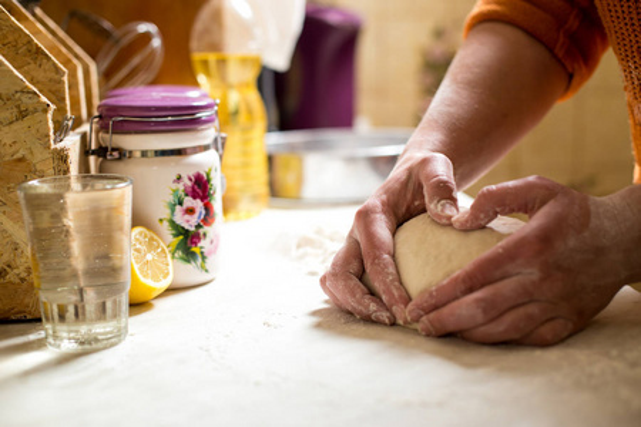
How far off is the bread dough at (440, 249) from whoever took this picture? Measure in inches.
around 29.5 inches
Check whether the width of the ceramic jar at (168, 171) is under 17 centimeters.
yes
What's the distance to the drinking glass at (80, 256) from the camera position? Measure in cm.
around 70.6 centimeters
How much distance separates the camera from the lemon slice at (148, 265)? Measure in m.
around 0.807 meters
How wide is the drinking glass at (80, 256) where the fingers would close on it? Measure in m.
around 0.067 meters
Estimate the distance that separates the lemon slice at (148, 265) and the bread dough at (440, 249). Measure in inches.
around 9.0 inches
